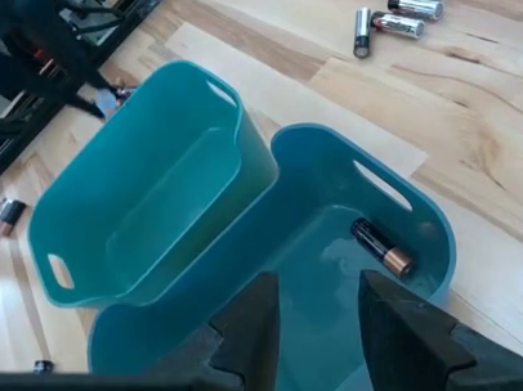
Rotate the picture 90 degrees anticlockwise: which edge, bottom or top, is the dark Duracell battery located at (387, 252) now closer to? Answer: top
Which half of a non-mirrored copy of this photo contains the part of the teal bin located at (174, 166), right or left? Answer: left
